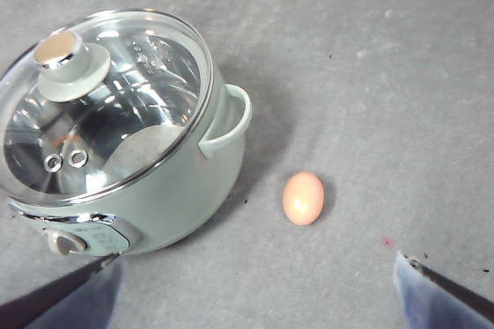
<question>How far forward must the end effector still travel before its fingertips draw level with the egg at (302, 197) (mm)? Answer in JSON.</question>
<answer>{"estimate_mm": 261}</answer>
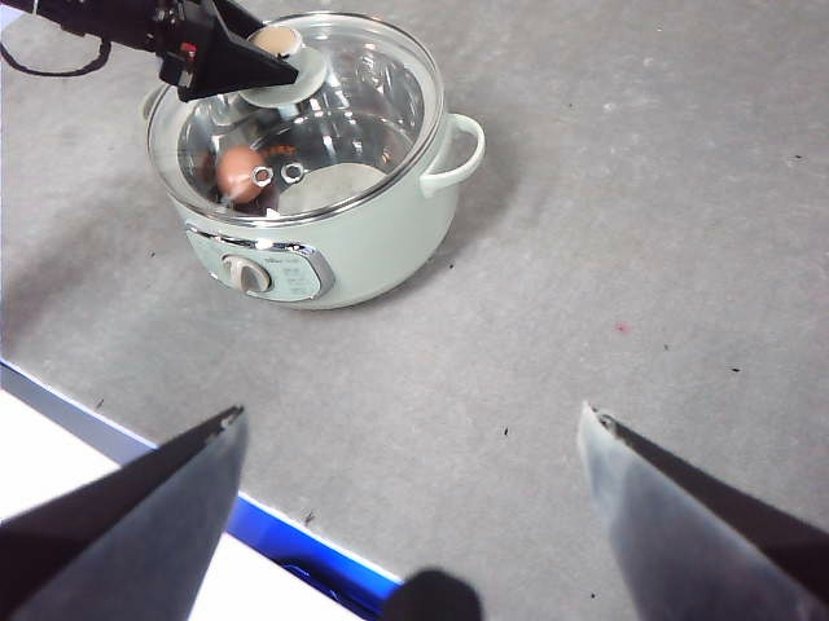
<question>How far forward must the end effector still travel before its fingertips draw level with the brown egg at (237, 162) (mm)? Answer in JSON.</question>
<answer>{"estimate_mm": 410}</answer>
